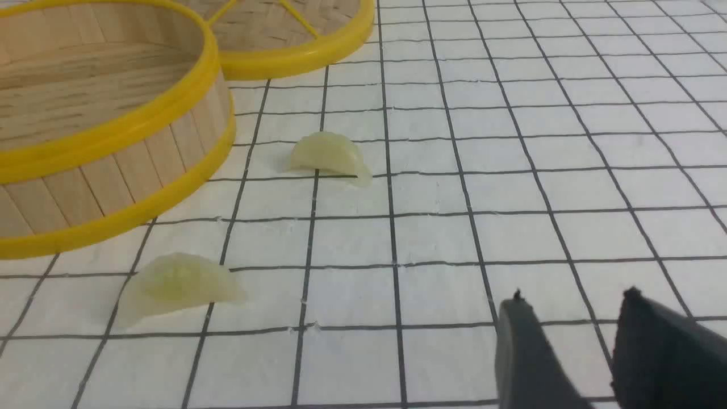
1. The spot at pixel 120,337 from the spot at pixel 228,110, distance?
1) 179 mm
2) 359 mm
1)
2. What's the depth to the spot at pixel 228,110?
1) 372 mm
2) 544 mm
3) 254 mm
1)
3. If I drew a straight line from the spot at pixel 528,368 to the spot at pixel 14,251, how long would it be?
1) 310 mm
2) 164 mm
1)
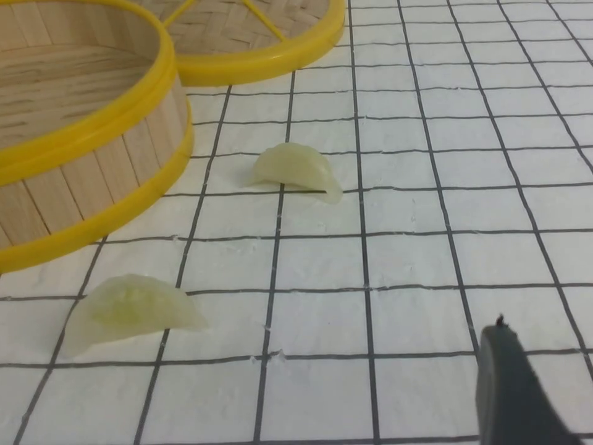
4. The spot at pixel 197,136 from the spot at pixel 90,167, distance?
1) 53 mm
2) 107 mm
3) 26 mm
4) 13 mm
2)
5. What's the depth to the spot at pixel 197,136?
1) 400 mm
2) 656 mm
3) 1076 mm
1)
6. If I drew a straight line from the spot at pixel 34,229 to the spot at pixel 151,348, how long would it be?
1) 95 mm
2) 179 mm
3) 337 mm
1)
